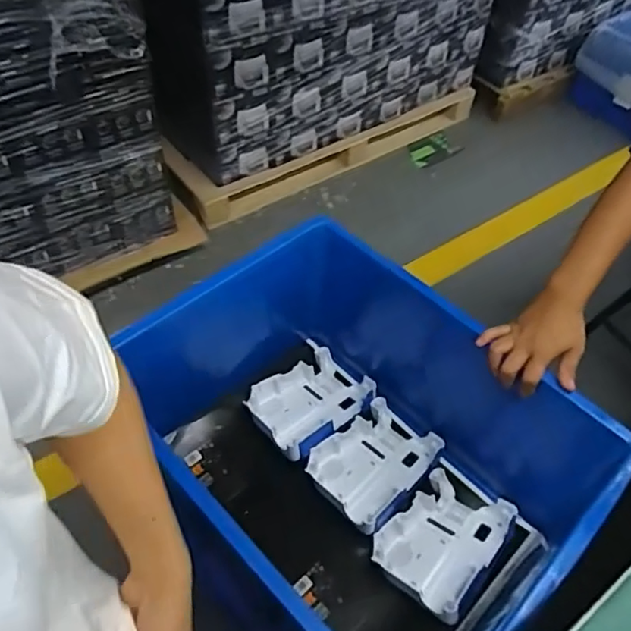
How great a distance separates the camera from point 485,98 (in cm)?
234.3

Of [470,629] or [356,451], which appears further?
[356,451]

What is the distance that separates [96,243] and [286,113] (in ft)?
2.218

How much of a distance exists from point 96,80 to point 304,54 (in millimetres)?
668

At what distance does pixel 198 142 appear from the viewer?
1.560 metres

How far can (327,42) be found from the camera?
161.3cm

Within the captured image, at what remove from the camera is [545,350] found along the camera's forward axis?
0.709 m

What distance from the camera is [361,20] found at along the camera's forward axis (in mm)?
1644

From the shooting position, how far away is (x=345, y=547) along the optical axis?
879 mm

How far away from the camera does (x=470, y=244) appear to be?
1808 mm

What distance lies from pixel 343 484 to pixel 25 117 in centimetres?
89.2

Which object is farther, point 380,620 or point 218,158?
point 218,158

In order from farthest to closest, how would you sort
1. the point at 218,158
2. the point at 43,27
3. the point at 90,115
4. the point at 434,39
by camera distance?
the point at 434,39 → the point at 218,158 → the point at 90,115 → the point at 43,27

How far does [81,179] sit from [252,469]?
75.6 centimetres

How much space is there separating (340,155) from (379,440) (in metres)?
1.289

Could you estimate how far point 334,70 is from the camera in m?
1.708

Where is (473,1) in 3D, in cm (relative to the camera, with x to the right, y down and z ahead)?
(52.0, -103.4, 188.4)

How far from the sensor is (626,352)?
144.2cm

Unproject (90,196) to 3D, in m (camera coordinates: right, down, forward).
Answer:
(-0.513, -0.271, 1.307)

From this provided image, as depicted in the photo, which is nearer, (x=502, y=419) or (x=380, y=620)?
(x=380, y=620)

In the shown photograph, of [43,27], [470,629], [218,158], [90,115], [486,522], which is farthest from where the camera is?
[218,158]

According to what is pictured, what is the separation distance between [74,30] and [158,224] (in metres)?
0.571

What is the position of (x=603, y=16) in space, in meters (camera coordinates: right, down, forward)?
(1.146, -1.192, 2.281)
